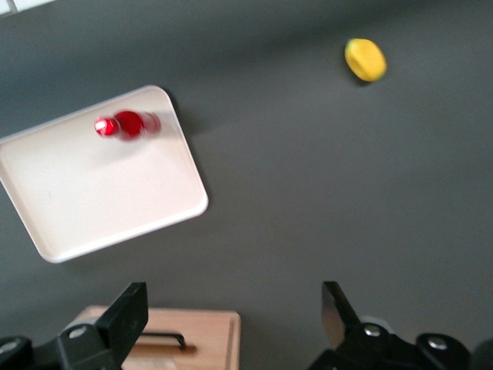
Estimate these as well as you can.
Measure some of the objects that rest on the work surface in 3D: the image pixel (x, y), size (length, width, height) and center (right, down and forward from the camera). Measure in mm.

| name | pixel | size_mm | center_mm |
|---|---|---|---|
| yellow lemon | [363, 57] | [84, 58, 37] | [217, -231, 546] |

